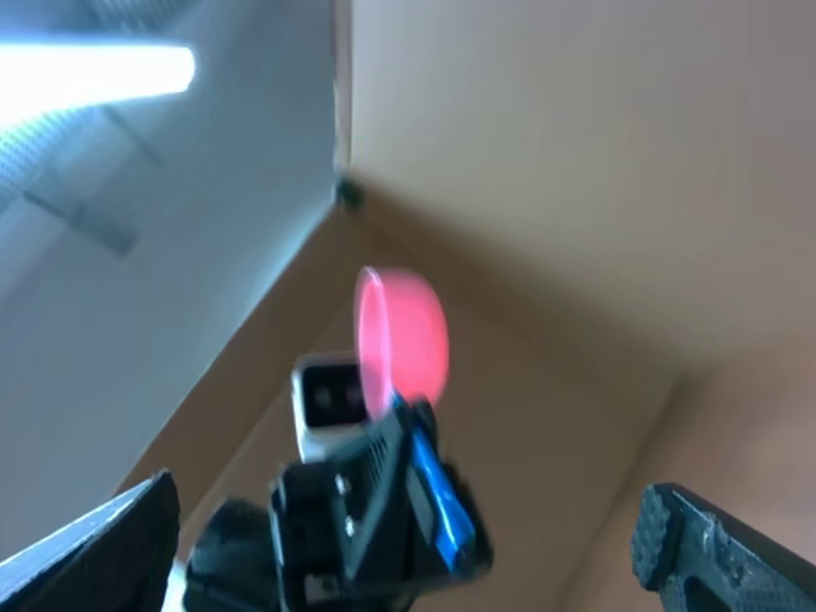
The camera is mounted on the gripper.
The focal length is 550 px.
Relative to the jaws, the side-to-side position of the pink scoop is 0.3 inches to the left.
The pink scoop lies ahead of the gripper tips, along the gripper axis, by 5.5 inches.
